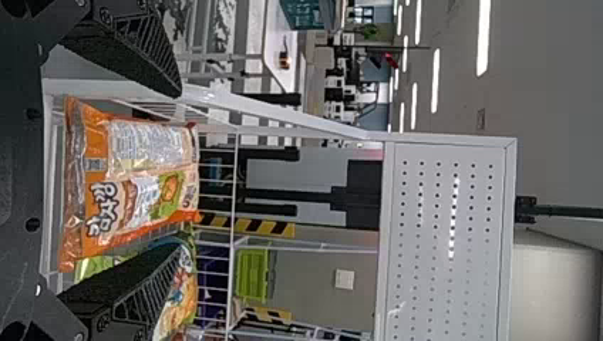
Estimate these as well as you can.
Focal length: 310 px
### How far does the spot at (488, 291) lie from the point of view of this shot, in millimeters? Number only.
468

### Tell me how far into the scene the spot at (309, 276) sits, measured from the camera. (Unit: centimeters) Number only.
219.7

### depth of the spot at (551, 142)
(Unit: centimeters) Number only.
241.3

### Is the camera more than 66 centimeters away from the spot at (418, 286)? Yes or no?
No

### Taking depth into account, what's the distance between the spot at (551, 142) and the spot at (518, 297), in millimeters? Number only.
1279

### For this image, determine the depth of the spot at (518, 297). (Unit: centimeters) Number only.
194.1

